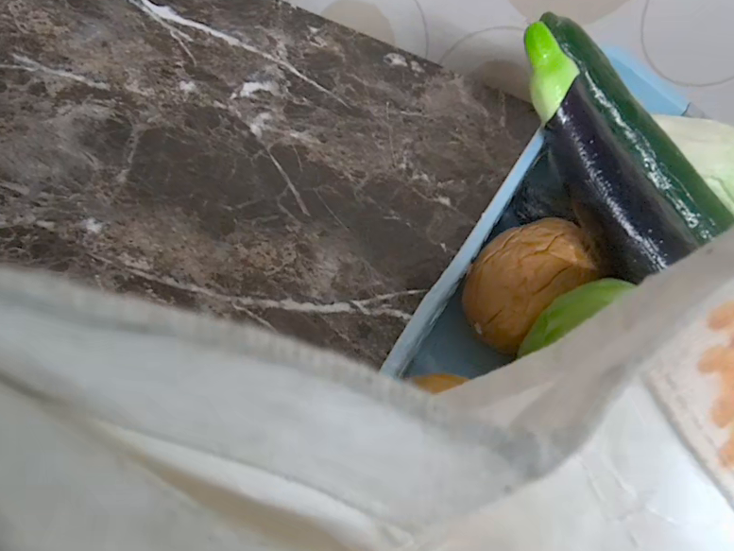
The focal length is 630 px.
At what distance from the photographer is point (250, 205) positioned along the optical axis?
1.178 feet

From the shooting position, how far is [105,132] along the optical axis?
35.8 centimetres

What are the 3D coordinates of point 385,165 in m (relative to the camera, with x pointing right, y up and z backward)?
(0.013, 0.059, -0.404)

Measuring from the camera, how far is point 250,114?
39.4cm

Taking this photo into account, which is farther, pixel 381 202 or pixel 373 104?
pixel 373 104

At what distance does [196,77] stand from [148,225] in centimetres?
10.3

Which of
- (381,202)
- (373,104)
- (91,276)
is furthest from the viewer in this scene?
(373,104)

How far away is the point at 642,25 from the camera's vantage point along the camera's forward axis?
0.454 metres

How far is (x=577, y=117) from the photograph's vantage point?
1.010 feet

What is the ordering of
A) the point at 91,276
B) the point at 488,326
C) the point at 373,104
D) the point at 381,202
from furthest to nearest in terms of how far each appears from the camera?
the point at 373,104 > the point at 381,202 > the point at 488,326 > the point at 91,276

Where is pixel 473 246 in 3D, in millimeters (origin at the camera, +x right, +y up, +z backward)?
(46, 10, -274)

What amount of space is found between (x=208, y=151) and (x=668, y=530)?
1.011 ft

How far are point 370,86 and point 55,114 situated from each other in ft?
0.610

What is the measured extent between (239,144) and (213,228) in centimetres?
5.8

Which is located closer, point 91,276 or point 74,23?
point 91,276

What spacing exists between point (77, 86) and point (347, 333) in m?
0.189

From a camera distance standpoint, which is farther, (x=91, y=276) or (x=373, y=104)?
(x=373, y=104)

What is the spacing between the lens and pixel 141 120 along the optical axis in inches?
14.54

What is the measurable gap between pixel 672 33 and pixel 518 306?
252mm

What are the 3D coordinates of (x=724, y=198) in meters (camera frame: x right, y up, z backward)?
(0.194, 0.038, -0.342)

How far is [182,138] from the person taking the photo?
0.370 meters

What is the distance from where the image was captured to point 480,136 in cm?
44.4

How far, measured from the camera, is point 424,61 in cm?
46.9
